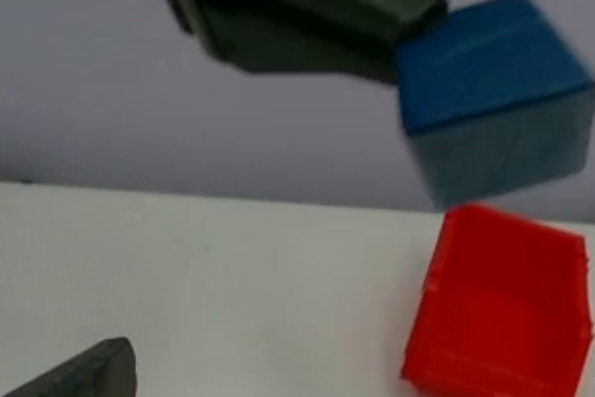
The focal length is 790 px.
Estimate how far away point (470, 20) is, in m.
0.146
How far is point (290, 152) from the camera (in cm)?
73.9
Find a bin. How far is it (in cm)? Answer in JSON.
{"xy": [508, 318], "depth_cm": 63.6}
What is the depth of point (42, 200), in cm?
63.6
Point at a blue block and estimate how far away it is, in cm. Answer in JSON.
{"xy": [496, 110], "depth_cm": 12.6}
